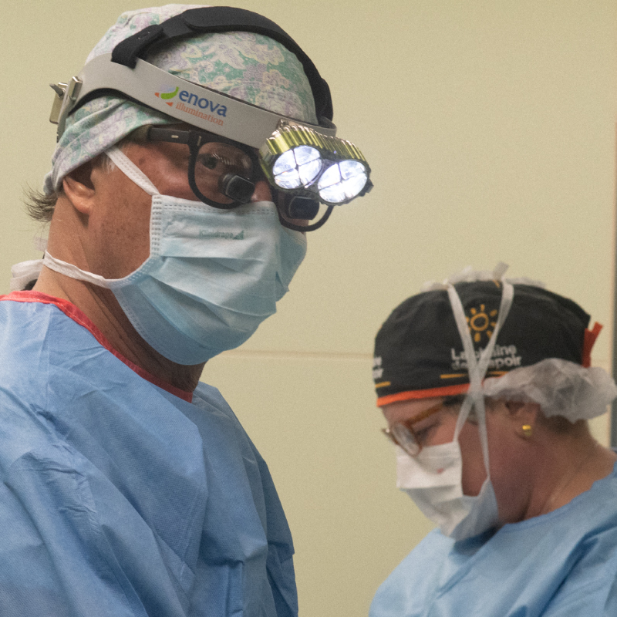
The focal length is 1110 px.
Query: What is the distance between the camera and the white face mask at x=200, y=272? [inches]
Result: 31.7 in
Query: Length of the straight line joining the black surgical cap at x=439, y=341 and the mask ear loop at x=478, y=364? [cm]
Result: 4.9 cm
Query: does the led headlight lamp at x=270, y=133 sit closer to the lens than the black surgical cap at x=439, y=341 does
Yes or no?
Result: Yes
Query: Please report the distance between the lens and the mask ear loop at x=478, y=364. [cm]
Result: 124.5 cm
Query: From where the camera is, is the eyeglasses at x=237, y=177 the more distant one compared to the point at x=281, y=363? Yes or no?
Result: No
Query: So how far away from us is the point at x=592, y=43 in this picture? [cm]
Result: 169.9 cm
